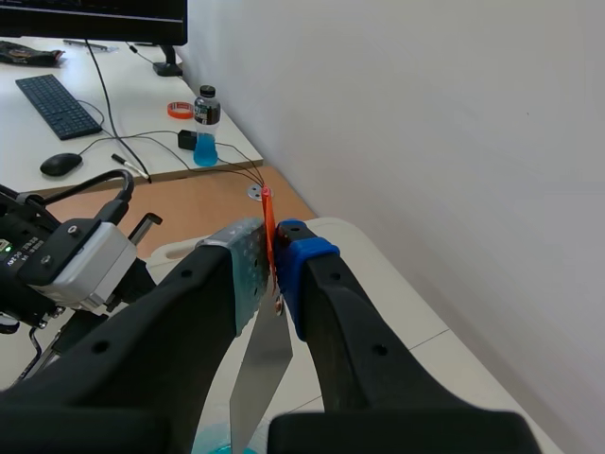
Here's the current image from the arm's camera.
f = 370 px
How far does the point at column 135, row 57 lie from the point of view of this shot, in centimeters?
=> About 151.5 centimeters.
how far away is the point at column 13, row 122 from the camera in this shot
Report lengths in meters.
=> 1.022 meters, roughly.
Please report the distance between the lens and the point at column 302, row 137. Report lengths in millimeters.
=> Around 986 millimeters.
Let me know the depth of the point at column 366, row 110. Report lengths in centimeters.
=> Somewhere near 77.8 centimeters.
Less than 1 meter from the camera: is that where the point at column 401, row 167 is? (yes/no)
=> yes
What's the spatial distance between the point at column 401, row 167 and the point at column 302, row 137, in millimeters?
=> Estimated: 342 millimeters.
